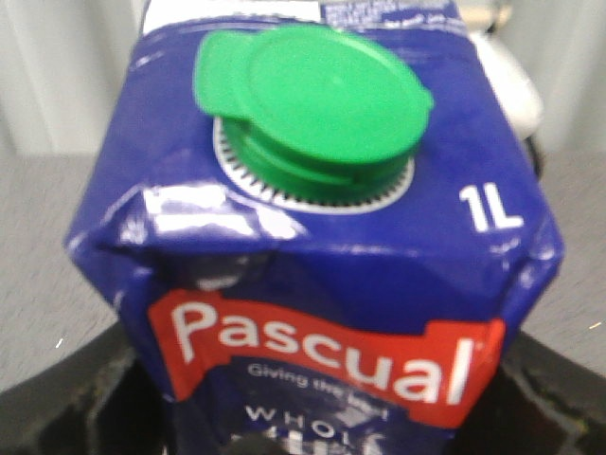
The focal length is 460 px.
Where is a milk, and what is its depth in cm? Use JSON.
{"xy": [312, 238], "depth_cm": 5.6}
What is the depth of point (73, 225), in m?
0.06
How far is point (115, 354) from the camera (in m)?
0.08
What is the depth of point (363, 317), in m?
0.06
